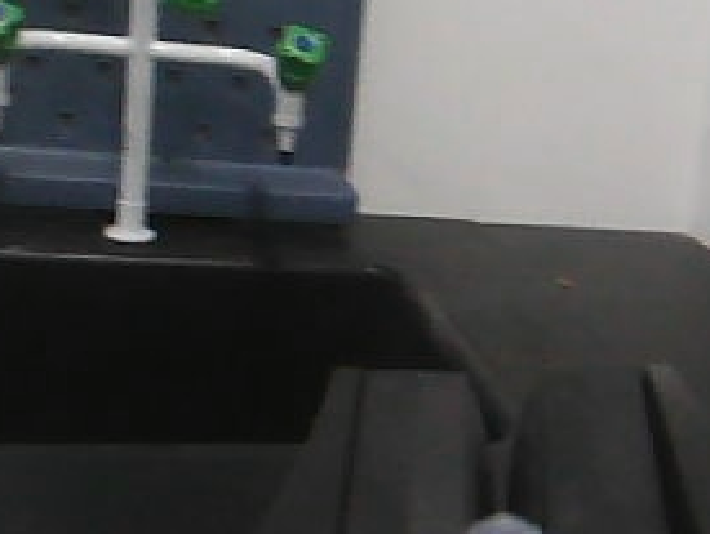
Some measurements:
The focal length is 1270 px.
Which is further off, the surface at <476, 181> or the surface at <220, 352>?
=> surface at <476, 181>
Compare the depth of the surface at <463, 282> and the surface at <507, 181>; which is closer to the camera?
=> surface at <463, 282>
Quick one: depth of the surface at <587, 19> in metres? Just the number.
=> 1.50
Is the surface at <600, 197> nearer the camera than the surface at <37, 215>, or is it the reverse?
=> surface at <37, 215>
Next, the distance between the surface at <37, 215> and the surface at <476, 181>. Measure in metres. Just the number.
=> 0.51
